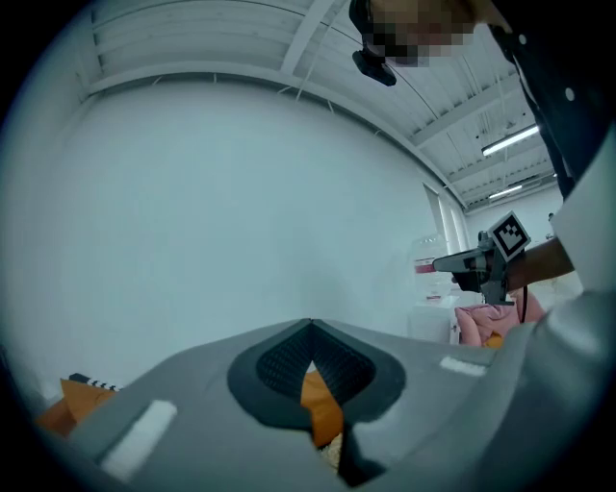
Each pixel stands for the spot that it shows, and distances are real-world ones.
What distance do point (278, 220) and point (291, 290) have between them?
1.087ft

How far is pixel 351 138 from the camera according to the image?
3.578 feet

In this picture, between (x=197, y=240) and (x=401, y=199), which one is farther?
(x=401, y=199)

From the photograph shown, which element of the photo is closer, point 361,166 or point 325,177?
point 325,177

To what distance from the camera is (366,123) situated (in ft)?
4.253

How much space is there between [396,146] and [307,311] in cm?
223.6

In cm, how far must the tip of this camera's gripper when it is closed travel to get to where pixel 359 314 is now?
78.4

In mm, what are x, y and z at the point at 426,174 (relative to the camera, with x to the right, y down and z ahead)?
(2040, -1275, 1930)

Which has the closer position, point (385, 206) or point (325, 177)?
point (325, 177)

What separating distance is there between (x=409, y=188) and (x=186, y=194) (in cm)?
194.3

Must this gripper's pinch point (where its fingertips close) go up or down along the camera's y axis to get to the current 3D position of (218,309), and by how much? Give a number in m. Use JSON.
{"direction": "down", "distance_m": 0.191}

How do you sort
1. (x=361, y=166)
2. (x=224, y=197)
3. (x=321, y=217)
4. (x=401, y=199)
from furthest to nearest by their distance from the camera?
1. (x=401, y=199)
2. (x=361, y=166)
3. (x=321, y=217)
4. (x=224, y=197)

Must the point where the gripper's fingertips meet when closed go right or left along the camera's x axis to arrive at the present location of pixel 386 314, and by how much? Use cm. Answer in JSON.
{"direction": "right", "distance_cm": 51.4}

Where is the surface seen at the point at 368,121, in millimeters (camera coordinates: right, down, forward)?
(678, -1441, 1266)

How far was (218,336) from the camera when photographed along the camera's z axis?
0.470 m

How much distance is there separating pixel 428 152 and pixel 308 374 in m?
3.032

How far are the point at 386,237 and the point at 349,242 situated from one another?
373 millimetres

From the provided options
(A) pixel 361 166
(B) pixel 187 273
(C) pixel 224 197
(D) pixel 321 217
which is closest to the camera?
(B) pixel 187 273

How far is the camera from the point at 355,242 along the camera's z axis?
848 millimetres

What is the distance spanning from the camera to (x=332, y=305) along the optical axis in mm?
706

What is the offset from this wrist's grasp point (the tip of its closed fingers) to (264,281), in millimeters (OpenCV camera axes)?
(-195, 87, 485)

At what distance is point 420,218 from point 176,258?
1.992m

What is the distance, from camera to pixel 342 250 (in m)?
0.795

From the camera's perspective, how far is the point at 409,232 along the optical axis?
1.170 metres

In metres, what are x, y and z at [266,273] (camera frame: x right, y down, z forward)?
(-0.180, 0.108, 0.604)

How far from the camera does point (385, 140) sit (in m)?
1.427

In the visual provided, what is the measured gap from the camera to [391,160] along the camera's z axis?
4.391ft
